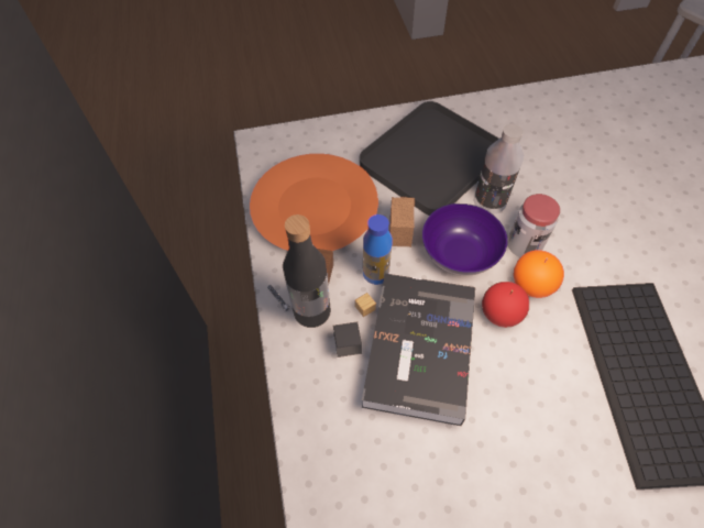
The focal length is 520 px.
**How much more depth does the spot at pixel (381, 20) have than the tray seen at (429, 156)? I need it in centimetres. Round it.**
161 centimetres.

**The bottle seen at (499, 171) or the spot at pixel (450, 114): which one is farther away from the camera?**
The spot at pixel (450, 114).

**Taking 50 centimetres as the threshold, is the spot at pixel (508, 459) beyond it from the camera? True or false?**
True.

**At what distance from the camera does the keyboard seen at (646, 384) appear? I need it in centimetres. Round it.**
74 centimetres.

